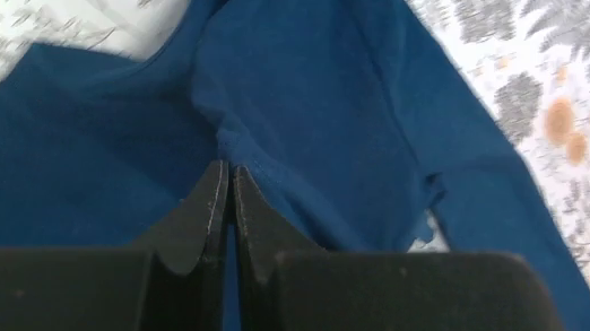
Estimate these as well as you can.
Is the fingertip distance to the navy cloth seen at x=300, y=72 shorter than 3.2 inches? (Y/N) N
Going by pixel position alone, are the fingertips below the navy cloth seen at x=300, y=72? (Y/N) Y
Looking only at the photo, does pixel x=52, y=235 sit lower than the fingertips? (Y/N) Y
